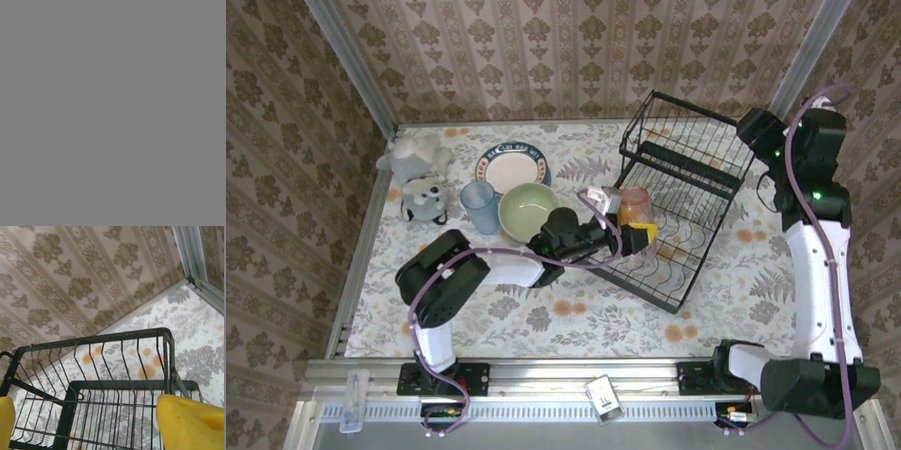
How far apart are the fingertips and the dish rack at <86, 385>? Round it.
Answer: The gap is 0.40 meters.
